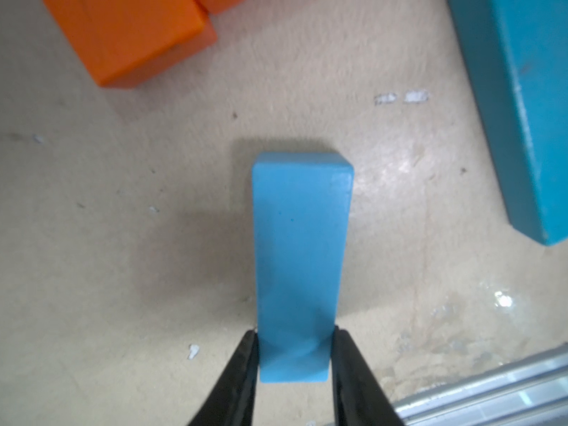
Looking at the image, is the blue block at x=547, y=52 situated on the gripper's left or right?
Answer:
Right
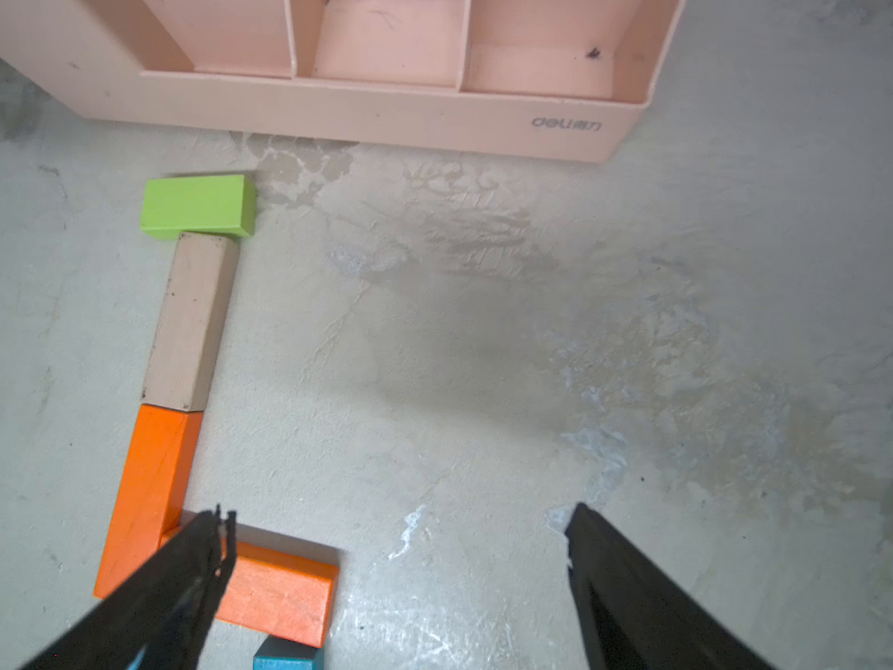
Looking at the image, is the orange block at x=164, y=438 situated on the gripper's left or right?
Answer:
Left
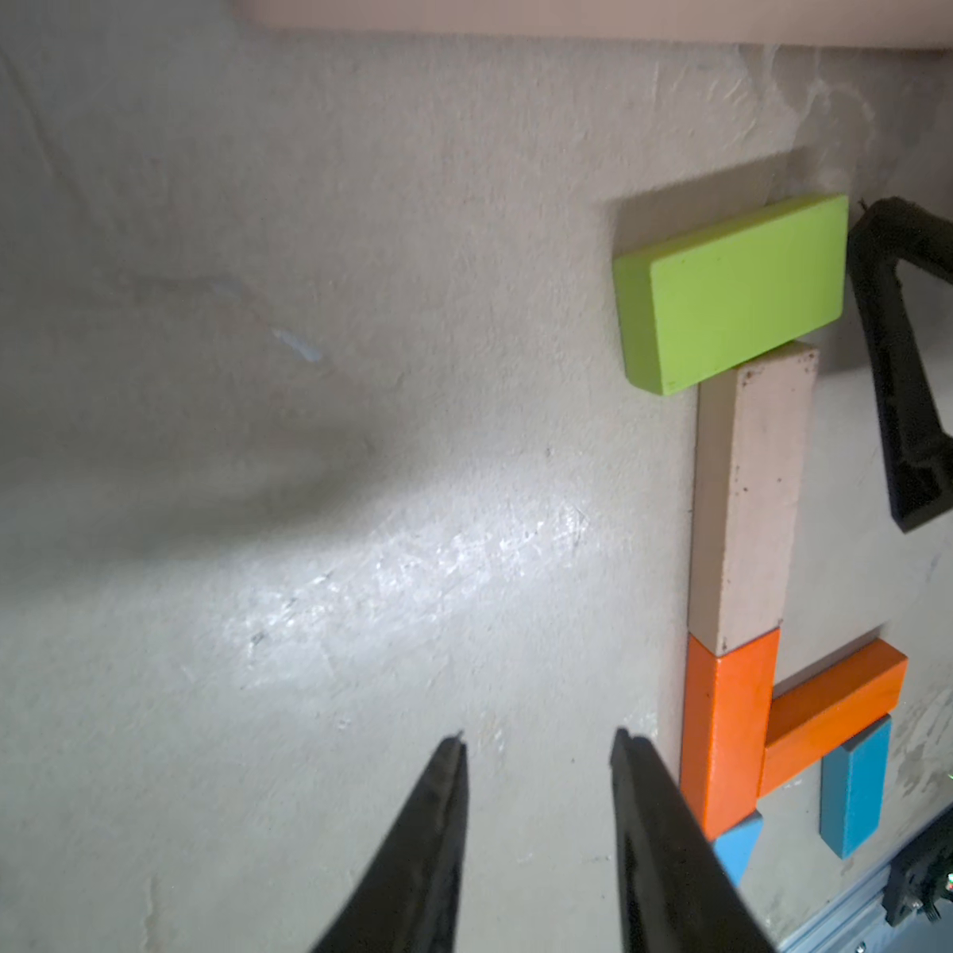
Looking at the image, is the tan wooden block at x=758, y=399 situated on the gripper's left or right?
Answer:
Right
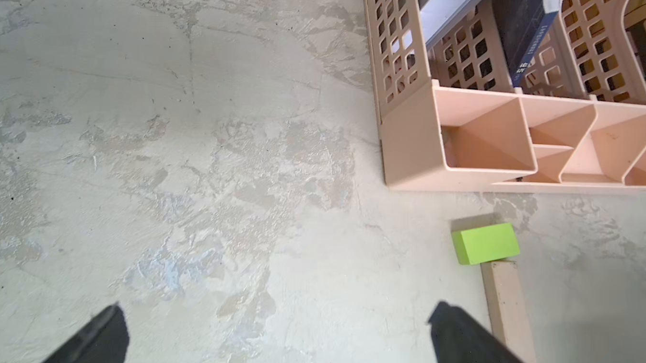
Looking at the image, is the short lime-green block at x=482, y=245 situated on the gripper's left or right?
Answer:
Right
